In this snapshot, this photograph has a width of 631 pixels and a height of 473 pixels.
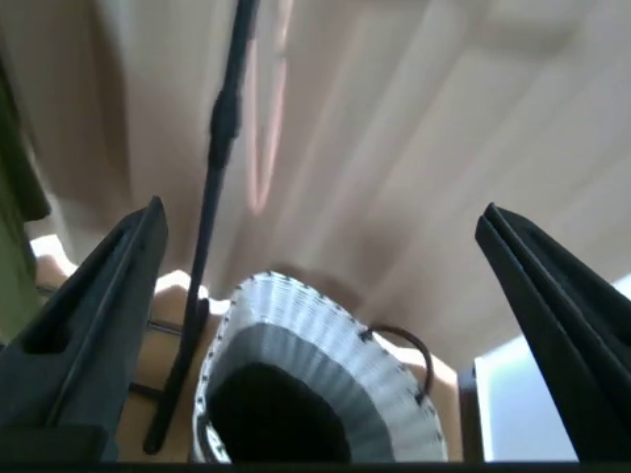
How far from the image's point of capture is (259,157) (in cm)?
73.8

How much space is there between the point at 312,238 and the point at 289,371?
1.017 ft

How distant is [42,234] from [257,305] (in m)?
0.60

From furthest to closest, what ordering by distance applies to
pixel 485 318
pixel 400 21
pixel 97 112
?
pixel 485 318, pixel 97 112, pixel 400 21

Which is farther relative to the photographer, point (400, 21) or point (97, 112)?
point (97, 112)

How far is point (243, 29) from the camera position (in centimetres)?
42.1

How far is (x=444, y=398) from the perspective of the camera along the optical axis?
1250 millimetres

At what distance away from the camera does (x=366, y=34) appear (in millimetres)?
547

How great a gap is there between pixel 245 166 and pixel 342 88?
0.24m

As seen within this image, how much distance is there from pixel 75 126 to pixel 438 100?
2.122 feet

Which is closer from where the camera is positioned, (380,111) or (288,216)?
(380,111)

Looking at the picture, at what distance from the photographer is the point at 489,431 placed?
3.627ft

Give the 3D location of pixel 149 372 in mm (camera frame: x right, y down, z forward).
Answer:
(-408, 335, 1023)

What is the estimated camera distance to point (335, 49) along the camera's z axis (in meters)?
0.56

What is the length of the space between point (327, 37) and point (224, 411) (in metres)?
0.77

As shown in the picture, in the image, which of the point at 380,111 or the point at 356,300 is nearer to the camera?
the point at 380,111

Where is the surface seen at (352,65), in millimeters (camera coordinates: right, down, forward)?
(51, -232, 578)

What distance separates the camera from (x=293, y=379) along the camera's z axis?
974 mm

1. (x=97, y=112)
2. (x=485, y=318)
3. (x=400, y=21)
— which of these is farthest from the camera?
(x=485, y=318)

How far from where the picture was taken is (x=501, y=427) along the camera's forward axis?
107.1cm

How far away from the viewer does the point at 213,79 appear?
2.071ft

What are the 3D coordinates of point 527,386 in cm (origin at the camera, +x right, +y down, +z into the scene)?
(50.9, 36.2, 103.7)

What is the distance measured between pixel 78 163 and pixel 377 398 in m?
0.76
